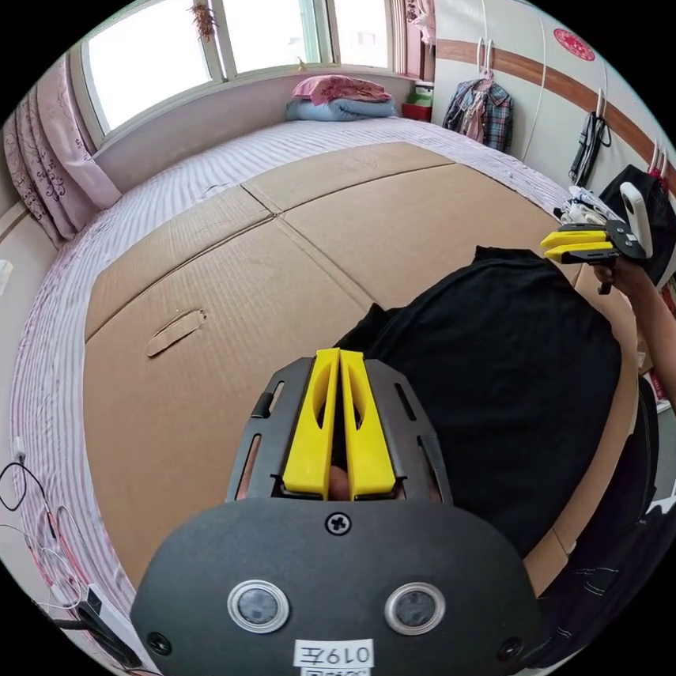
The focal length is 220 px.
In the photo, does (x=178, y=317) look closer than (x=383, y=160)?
Yes

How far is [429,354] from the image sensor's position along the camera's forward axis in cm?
35.0

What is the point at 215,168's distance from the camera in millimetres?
1079

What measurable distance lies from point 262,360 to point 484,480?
41.1cm

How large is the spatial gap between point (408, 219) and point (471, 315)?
13.91 inches

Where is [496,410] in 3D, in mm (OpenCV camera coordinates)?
(259, 113, 294)

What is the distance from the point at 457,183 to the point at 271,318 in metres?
0.913

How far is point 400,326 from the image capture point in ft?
1.230

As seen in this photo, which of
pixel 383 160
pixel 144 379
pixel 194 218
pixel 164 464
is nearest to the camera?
pixel 164 464

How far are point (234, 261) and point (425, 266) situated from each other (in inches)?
18.34

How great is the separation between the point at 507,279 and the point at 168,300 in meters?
0.828

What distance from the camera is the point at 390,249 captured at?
502mm

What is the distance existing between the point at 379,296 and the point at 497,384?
27.2cm

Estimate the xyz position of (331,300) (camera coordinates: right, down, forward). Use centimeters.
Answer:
(-1.2, -7.5, 43.4)

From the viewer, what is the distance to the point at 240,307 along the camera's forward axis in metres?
0.437

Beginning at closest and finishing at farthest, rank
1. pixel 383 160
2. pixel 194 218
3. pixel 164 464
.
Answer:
pixel 164 464
pixel 194 218
pixel 383 160

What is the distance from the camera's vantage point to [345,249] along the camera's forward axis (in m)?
0.508

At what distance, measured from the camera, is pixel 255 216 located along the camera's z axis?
2.032ft

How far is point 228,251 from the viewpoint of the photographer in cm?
53.8

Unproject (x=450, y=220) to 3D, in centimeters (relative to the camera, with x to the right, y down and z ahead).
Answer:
(33.5, -35.2, 56.8)

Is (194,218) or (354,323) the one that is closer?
(354,323)

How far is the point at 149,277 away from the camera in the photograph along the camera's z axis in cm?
52.5

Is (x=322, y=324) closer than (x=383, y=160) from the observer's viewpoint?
Yes
